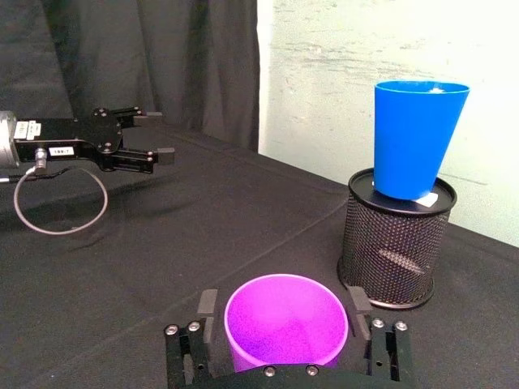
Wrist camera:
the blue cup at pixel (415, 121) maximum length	9.2 cm
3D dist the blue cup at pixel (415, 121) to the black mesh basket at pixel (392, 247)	9.6 cm
